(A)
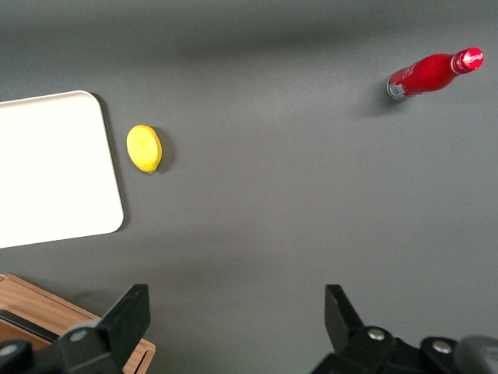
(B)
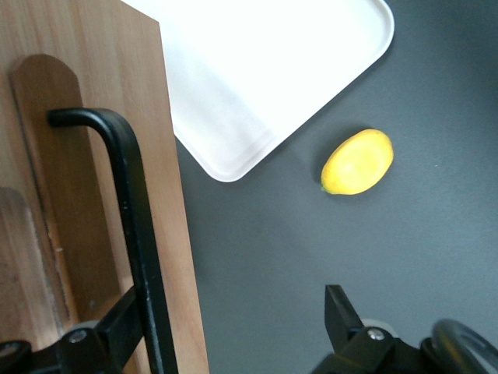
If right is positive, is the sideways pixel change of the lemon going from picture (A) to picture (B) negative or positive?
positive
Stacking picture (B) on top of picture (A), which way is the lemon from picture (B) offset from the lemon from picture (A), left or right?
right
